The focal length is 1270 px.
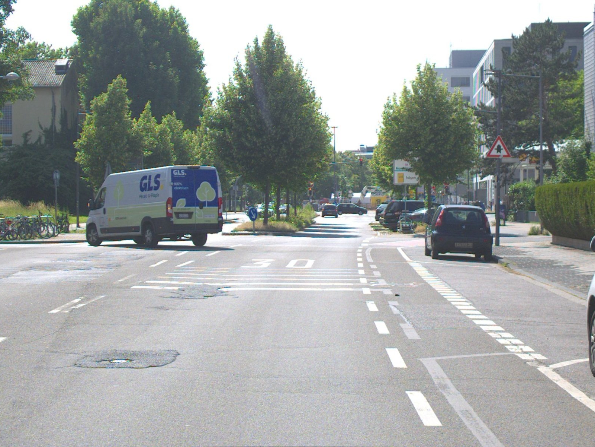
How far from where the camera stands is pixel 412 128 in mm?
60573

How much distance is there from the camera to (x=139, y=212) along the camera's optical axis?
41.9 m

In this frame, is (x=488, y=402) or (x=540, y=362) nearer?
(x=488, y=402)

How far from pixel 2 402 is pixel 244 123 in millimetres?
52275

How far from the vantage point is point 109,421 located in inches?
346

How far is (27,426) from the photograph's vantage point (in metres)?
8.61

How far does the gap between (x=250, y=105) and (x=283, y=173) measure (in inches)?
146

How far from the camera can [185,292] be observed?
20.5 meters

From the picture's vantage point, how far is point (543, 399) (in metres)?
9.96

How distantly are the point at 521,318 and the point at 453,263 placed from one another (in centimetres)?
1348

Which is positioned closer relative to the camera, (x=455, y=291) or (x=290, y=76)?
(x=455, y=291)

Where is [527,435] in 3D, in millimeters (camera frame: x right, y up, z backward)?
(1519, -1384, -8422)

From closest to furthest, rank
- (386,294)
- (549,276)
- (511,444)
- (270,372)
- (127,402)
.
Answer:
(511,444)
(127,402)
(270,372)
(386,294)
(549,276)

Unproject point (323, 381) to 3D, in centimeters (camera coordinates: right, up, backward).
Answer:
(22, -134, -1088)

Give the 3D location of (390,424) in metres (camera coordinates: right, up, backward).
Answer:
(0.64, -1.36, -8.72)

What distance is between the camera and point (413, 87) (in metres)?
60.6

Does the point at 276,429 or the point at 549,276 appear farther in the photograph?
the point at 549,276

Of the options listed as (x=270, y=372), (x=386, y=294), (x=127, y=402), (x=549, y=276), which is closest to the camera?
(x=127, y=402)

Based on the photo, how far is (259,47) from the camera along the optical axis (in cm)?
6215

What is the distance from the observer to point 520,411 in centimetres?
943

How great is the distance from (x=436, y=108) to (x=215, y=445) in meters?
53.9

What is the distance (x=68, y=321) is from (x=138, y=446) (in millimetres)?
8118

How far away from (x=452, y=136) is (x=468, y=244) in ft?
89.8
